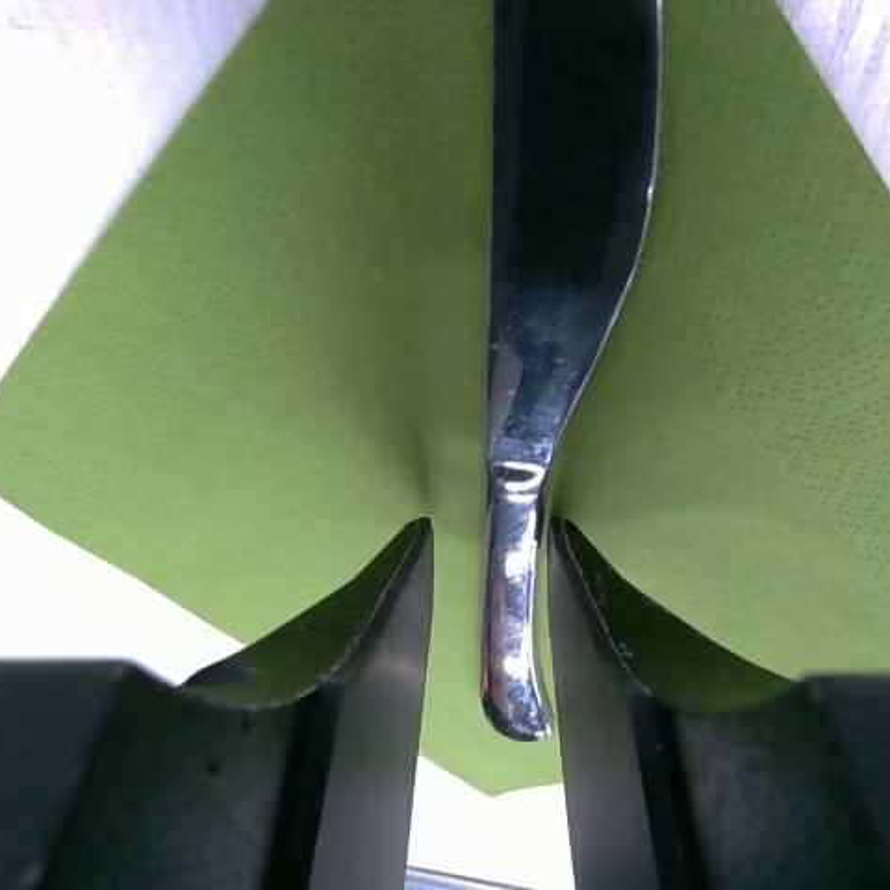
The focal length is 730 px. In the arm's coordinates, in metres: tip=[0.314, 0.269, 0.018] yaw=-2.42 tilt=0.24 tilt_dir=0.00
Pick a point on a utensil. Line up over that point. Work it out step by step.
Utensil: pixel (577, 65)
Where the gripper would land: (492, 525)
Offset right in the picture ≈ 0.013 m
Offset up in the picture ≈ 0.089 m
Picture right, in the arm's axes = (cos(yaw), sin(yaw)) = (cos(-2.42), sin(-2.42)) = (-0.751, -0.661)
Picture up, in the arm's axes = (-sin(yaw), cos(yaw)) = (0.661, -0.751)
Move = offset right × picture right + offset up × picture up = 0.013 × (-0.751, -0.661) + 0.089 × (0.661, -0.751) = (0.049, -0.075) m
New position = tip + move = (0.314, 0.269) + (0.049, -0.075) = (0.363, 0.194) m
Distance to move = √(0.049² + (-0.075)²) = 0.090 m
Already lined up (within 0.02 m)? 0.090 ≥ 0.02, so no
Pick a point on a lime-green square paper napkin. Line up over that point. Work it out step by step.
Lime-green square paper napkin: pixel (803, 462)
Where the gripper would land: (492, 525)
Offset right in the picture ≈ 0.058 m
Offset up in the picture ≈ 0.022 m
Picture right, in the arm's axes = (cos(yaw), sin(yaw)) = (cos(-2.42), sin(-2.42)) = (-0.751, -0.661)
Picture up, in the arm's axes = (-sin(yaw), cos(yaw)) = (0.661, -0.751)
Move = offset right × picture right + offset up × picture up = 0.058 × (-0.751, -0.661) + 0.022 × (0.661, -0.751) = (-0.029, -0.055) m
New position = tip + move = (0.314, 0.269) + (-0.029, -0.055) = (0.285, 0.214) m
Distance to move = √((-0.029)² + (-0.055)²) = 0.062 m
Already lined up (within 0.02 m)? 0.062 ≥ 0.02, so no
